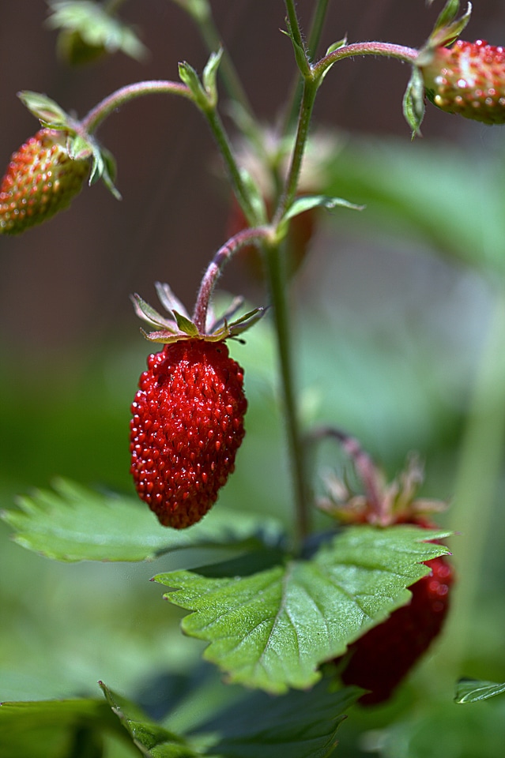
* **the orange-red strawberry @ [186, 428] est. width (mm):** 10
* **the wild strawberry @ [427, 593] size along longest axis (mm):** 26
* **measured distance the small green leaflet @ [302, 604] to the wild strawberry @ [427, 593] (mm):** 18
* **the wild strawberry @ [427, 593] width, estimated (mm):** 14
